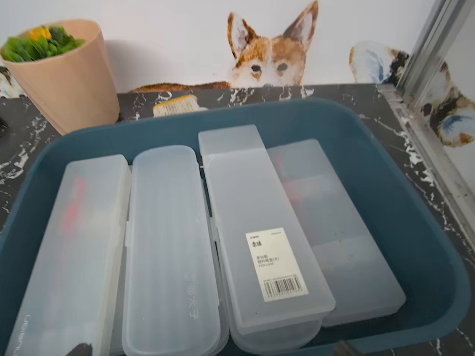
width of the barcode label located at (274,259) (cm)? Round it.
approximately 3 centimetres
Whats the length of the barcode label located at (274,259)
(in cm) Round it.
approximately 5 centimetres
